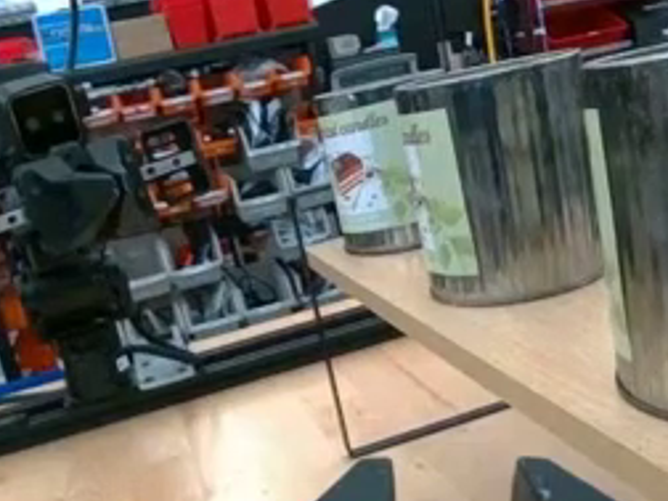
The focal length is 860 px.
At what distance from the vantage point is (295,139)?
247.6 centimetres

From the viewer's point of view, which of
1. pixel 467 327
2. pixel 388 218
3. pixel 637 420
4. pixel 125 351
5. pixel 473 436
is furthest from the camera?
pixel 125 351

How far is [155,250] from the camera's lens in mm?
2417

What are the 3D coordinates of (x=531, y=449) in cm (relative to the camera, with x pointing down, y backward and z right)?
(12.5, -52.6, 12.4)

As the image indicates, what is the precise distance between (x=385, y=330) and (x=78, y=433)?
0.966 feet

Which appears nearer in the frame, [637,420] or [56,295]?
[637,420]

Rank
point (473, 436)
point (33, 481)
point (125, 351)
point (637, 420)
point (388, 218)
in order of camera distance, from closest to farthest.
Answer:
point (637, 420) < point (388, 218) < point (473, 436) < point (33, 481) < point (125, 351)

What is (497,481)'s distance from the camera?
0.497 meters

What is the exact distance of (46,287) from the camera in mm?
710

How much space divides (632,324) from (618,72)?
64mm

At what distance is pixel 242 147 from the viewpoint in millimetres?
2457

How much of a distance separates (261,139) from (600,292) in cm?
217.2

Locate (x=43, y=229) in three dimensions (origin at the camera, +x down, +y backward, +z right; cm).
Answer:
(-1.2, -56.7, -18.8)

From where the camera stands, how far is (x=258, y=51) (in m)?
2.436

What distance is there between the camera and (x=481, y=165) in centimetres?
33.2

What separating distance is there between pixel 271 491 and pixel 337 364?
0.752ft

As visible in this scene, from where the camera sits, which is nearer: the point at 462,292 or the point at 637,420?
the point at 637,420

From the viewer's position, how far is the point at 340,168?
481 mm

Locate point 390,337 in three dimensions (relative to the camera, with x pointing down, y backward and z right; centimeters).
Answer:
(8.4, -81.3, 5.5)

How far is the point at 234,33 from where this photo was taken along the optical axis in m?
2.444

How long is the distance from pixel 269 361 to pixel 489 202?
0.478m

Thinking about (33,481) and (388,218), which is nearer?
(388,218)

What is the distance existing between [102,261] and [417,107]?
0.450 meters
